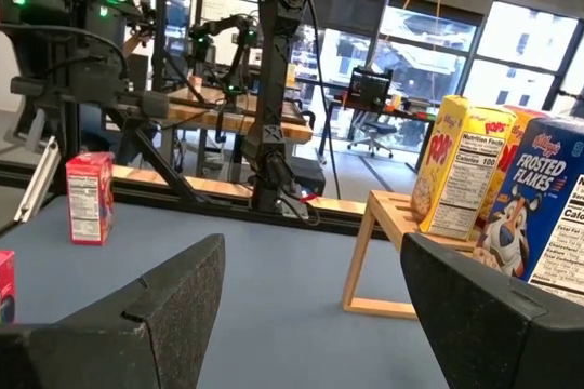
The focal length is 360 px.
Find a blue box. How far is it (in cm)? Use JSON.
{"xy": [556, 237], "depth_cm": 19.4}
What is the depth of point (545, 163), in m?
0.21
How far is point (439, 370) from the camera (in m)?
0.40
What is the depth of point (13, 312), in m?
0.29
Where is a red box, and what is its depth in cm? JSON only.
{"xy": [90, 166], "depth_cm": 46.5}
